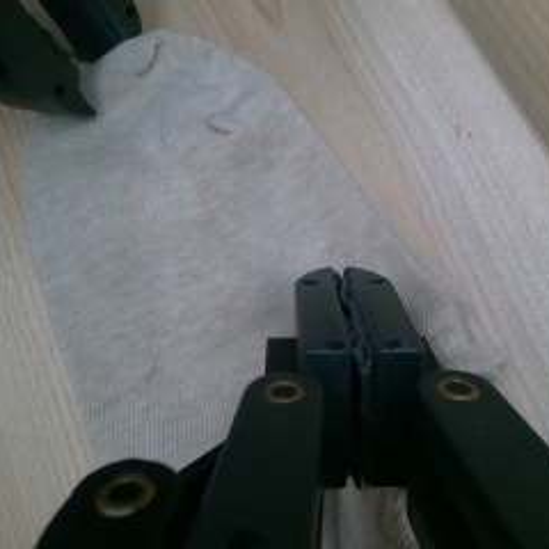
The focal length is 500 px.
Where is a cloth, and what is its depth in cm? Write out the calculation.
Location: (195, 200)
Endpoints: (44, 295), (350, 180)
Size in the image = √((350 - 44)² + (295 - 180)²) = 327 px
Physical size ≈ 8.2 cm
Distance = focal length × physical size / size in the image = 500 × 8.2 / 327 = 12.5 cm
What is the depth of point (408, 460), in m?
0.072
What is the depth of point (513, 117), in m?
0.125
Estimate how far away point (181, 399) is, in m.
0.115
